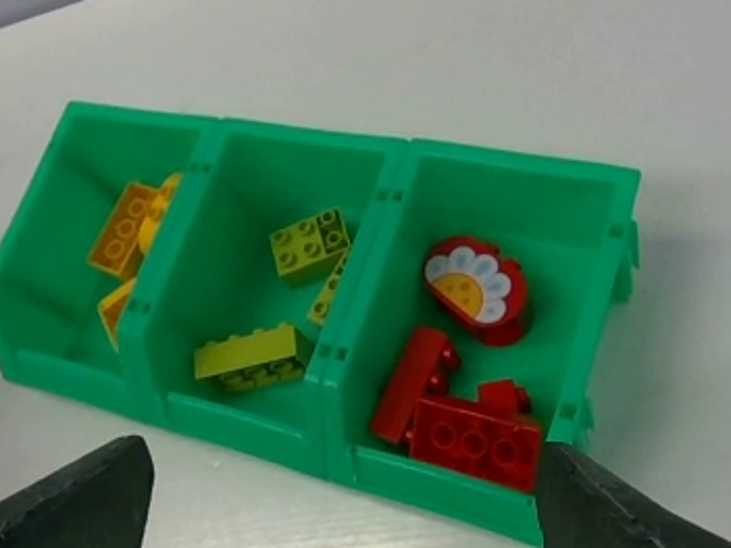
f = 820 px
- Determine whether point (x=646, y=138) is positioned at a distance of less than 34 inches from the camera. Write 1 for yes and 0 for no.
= 1
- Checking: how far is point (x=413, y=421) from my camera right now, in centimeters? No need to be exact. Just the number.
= 41
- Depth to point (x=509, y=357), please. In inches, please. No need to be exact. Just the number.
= 17
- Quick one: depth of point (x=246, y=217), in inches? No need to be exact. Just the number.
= 20
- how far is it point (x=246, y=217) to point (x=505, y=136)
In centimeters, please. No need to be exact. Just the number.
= 17
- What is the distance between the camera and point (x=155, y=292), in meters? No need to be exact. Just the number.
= 0.45
